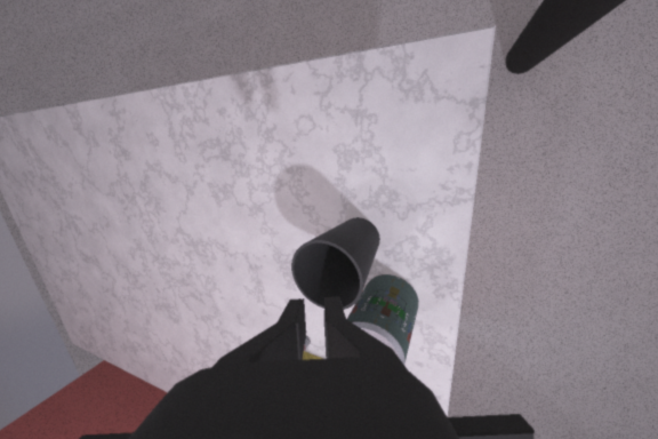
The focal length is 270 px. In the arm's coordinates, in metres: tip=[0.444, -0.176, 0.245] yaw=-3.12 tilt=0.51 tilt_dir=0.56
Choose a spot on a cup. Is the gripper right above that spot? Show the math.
Cup: at (332, 265)
Going straight down, the gripper lands at: (395, 209)
Gap right in the image ~ -0.064 m
Gap up in the image ~ -0.065 m
Image right, in the arm's axes = (cos(yaw), sin(yaw)) = (cos(-3.12), sin(-3.12)) = (-1.000, -0.022)
Image up, in the arm's axes = (-sin(yaw), cos(yaw)) = (0.022, -1.000)
Move = gap right * image right + gap up * image up = -0.064 * (-1.000, -0.022) + (-0.065) * (0.022, -1.000) = (0.063, 0.066) m
Goal = tip + move = (0.444, -0.176) + (0.063, 0.066) = (0.507, -0.110) m
Distance to move = sqrt(0.063**2 + 0.066**2) = 0.091 m
Lined up (within 0.02 m)? 0.091 >= 0.02, so no
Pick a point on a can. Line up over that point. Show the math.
Can: at (387, 312)
Going straight down, the gripper lands at: (395, 209)
Gap right in the image ~ 0.012 m (as if seen from straight overhead; perspective puts the point's pixel left of the landing spot)
Gap up in the image ~ -0.090 m
Image right, in the arm's axes = (cos(yaw), sin(yaw)) = (cos(-3.12), sin(-3.12)) = (-1.000, -0.022)
Image up, in the arm's axes = (-sin(yaw), cos(yaw)) = (0.022, -1.000)
Move = gap right * image right + gap up * image up = 0.012 * (-1.000, -0.022) + (-0.090) * (0.022, -1.000) = (-0.014, 0.090) m
Goal = tip + move = (0.444, -0.176) + (-0.014, 0.090) = (0.430, -0.086) m
Distance to move = sqrt((-0.014)**2 + 0.090**2) = 0.091 m
Lined up before moving (within 0.02 m)? 0.091 >= 0.02, so no
